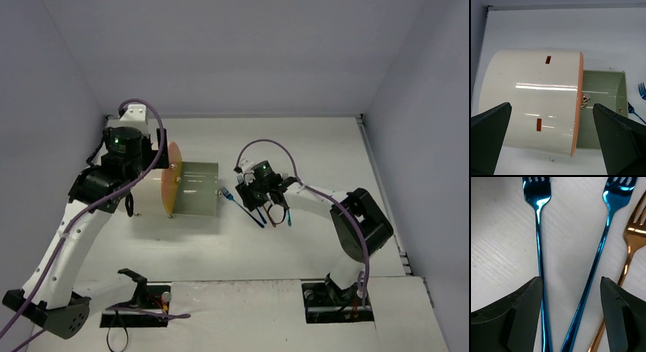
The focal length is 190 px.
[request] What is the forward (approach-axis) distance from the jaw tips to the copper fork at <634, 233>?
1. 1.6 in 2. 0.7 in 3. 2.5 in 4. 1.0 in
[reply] 1.
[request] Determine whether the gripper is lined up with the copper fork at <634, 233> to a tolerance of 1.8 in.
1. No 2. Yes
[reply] 1.
